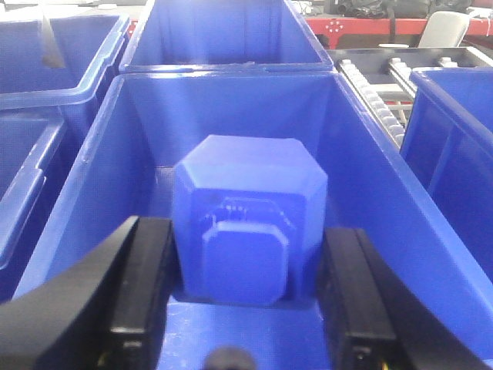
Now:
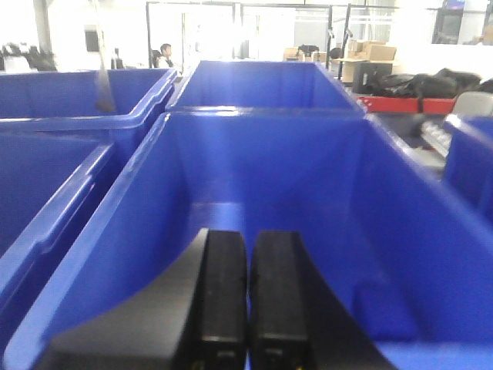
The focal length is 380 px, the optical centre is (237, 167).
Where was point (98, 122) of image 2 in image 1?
[44, 98]
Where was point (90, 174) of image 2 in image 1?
[40, 167]
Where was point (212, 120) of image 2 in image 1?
[171, 82]
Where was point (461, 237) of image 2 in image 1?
[416, 218]
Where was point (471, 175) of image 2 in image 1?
[433, 130]
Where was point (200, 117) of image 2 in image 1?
[158, 80]
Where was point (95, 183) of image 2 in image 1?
[48, 174]
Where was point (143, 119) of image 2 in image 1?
[94, 89]
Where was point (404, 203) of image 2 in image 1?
[366, 171]
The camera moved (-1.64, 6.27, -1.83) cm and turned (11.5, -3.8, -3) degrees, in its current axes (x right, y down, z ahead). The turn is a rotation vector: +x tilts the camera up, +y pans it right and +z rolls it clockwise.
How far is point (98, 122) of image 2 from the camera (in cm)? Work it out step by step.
Same point in image 1: (44, 98)
Lens distortion: small
Corrected for the turn = (44, 98) rotated by (-11.5, 3.8, 3) degrees = (80, 167)
Shift in y = 167 − 122 = 45 px
Pixels from centre = 167 − 167 = 0 px
Depth = (focal length × move down − pixels from centre × move ahead) ÷ shift = (380 × 6.27 − 0 × (-1.83)) ÷ 45 = (2382.6 − 0) ÷ 45 = 2382.6 ÷ 45 = 52.9 cm
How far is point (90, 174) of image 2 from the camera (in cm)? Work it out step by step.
Same point in image 1: (40, 167)
Lens distortion: small
Corrected for the turn = (40, 167) rotated by (-11.5, 3.8, 3) degrees = (66, 233)
Shift in y = 233 − 174 = 59 px
Pixels from centre = 233 − 167 = 66 px
Depth = (focal length × move down − pixels from centre × move ahead) ÷ shift = (380 × 6.27 − 66 × (-1.83)) ÷ 59 = (2382.6 − (-120.78)) ÷ 59 = 2503.38 ÷ 59 = 42.4 cm
